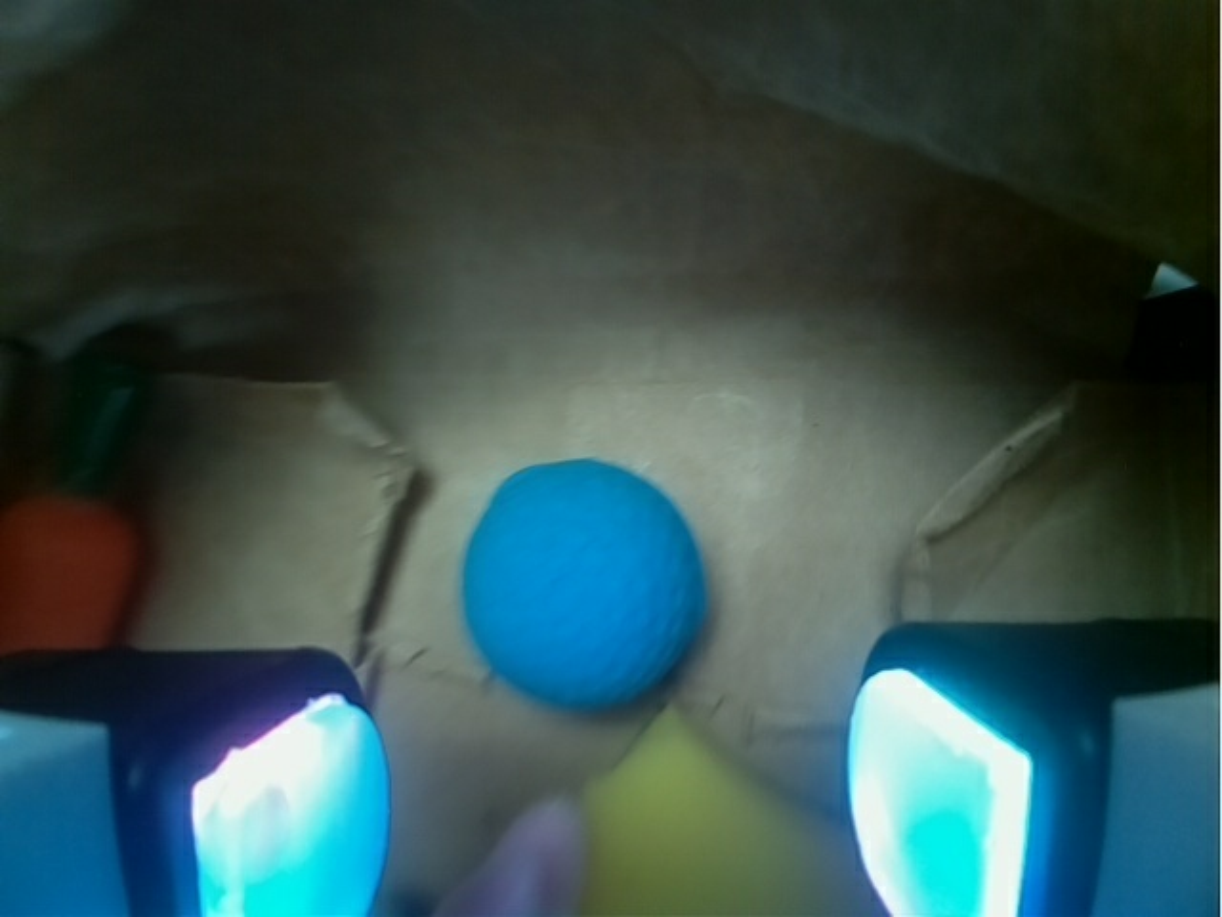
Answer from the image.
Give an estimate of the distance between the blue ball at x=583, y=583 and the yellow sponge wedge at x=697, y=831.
4.0 centimeters
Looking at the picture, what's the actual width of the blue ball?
4.0 centimeters
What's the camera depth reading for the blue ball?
9.5 centimeters
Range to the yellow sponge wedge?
9.1 centimeters
